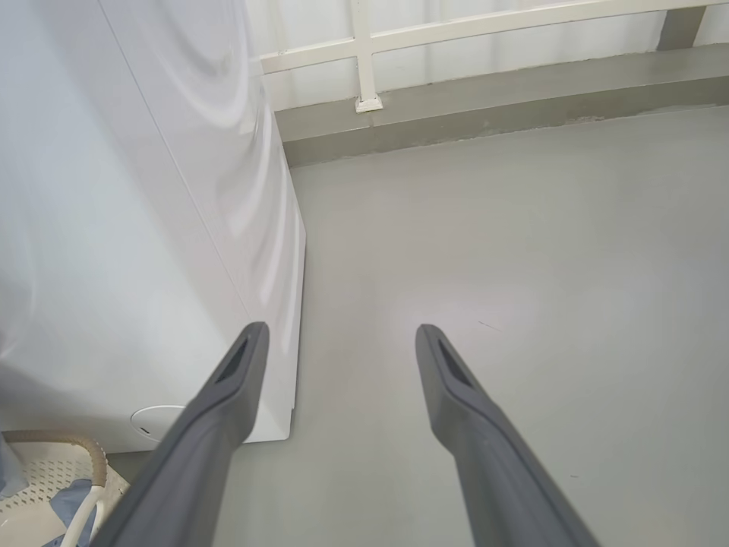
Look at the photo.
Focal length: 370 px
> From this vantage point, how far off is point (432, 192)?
0.815 metres or so.
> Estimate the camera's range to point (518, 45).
Somewhere near 1.091 metres.
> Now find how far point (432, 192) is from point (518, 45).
Close to 0.590 metres.
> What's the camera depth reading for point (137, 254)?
It's roughly 0.227 metres from the lens.
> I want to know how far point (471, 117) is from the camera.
Roughly 0.959 metres from the viewpoint.
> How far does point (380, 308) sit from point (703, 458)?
Roughly 0.399 metres.
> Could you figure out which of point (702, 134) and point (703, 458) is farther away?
point (702, 134)
